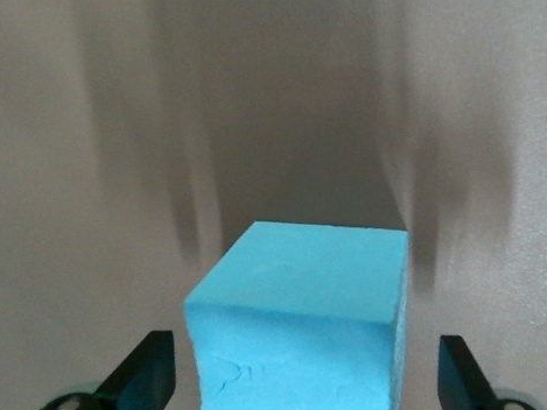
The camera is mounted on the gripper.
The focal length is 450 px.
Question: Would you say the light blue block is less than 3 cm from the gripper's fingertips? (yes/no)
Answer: No.

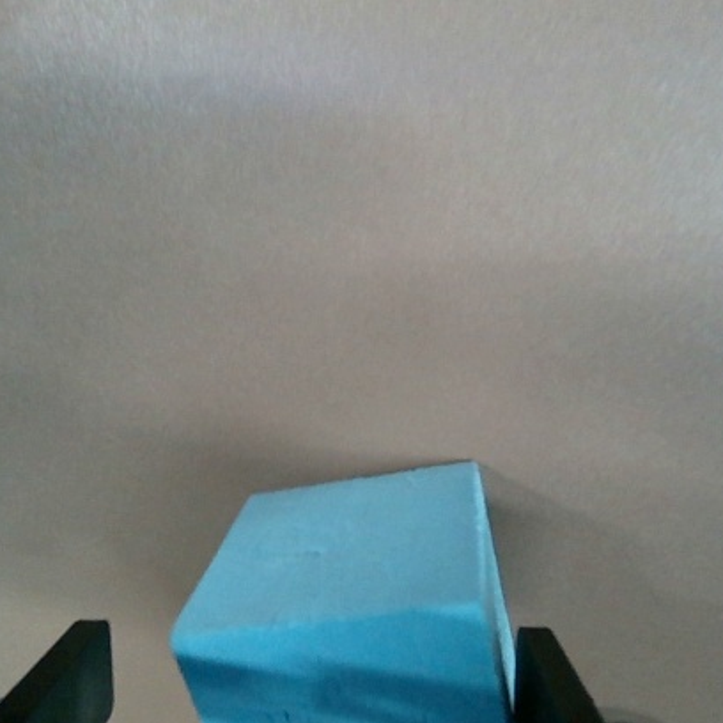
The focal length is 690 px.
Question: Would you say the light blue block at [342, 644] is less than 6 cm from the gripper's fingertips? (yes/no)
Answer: Yes.

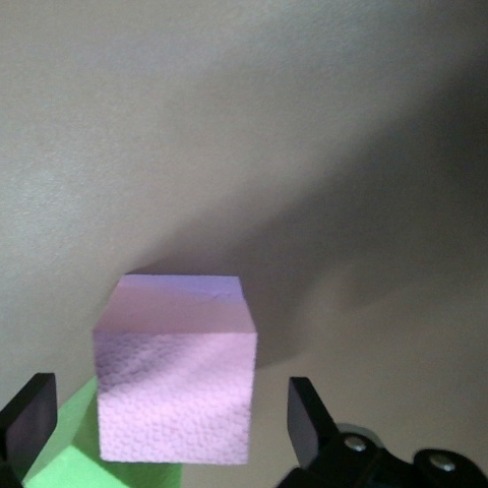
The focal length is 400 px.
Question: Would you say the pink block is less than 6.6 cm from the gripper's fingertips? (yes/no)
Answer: Yes.

